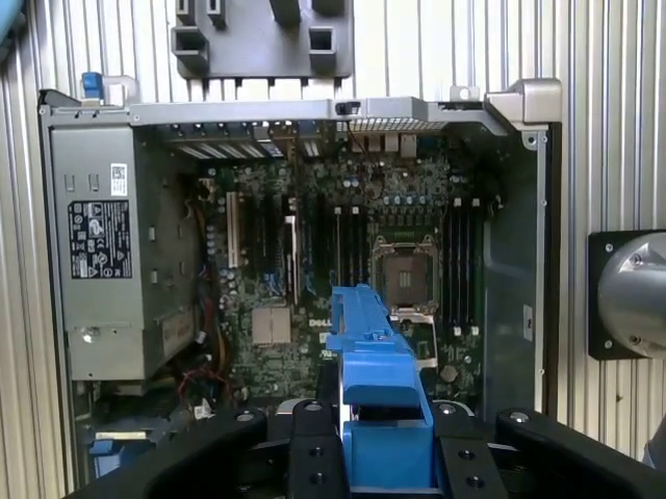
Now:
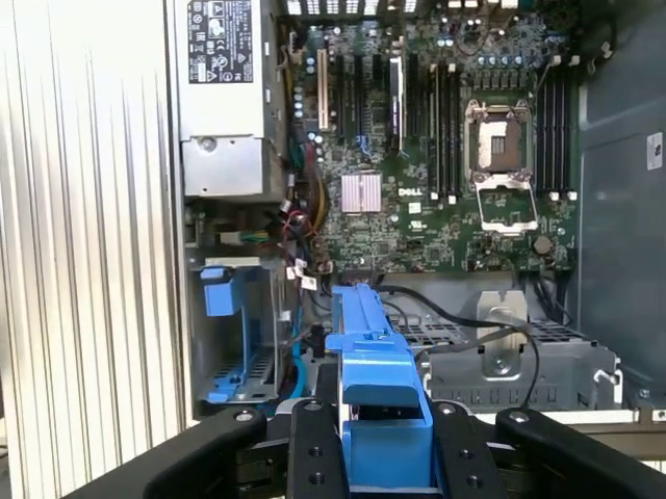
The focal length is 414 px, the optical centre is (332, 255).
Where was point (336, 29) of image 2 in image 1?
[247, 169]
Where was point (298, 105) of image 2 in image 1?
[210, 243]
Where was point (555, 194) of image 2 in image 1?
[457, 330]
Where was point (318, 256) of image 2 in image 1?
[234, 382]
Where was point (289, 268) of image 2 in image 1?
[197, 408]
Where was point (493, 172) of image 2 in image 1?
[400, 305]
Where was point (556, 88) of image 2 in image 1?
[461, 225]
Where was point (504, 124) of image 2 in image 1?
[410, 259]
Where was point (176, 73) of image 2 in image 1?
[59, 268]
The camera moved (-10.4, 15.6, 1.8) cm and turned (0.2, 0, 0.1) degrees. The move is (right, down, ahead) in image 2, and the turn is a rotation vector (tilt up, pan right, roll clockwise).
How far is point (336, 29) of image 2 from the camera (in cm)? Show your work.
Same point in image 1: (247, 169)
Lens distortion: small
With the camera's turn undone = (247, 169) rotated by (-0.2, 0, -0.1) degrees = (247, 171)
Disparity in y = 171 - 29 = 142 px
Pixels from centre = 171 - 255 = -84 px
Depth = (focal length * move down - pixels from centre * move ahead) / disparity = (414 * 15.6 - (-84) * 1.8) / 142 = (6458.4 - (-151.2)) / 142 = 6609.6 / 142 = 46.5 cm
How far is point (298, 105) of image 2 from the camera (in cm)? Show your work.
Same point in image 1: (210, 243)
Lens distortion: small
With the camera's turn undone = (210, 243) rotated by (-0.2, 0, -0.1) degrees = (210, 245)
Disparity in y = 245 - 105 = 140 px
Pixels from centre = 245 - 255 = -10 px
Depth = (focal length * move down - pixels from centre * move ahead) / disparity = (414 * 15.6 - (-10) * 1.8) / 140 = (6458.4 - (-18)) / 140 = 6476.4 / 140 = 46.3 cm
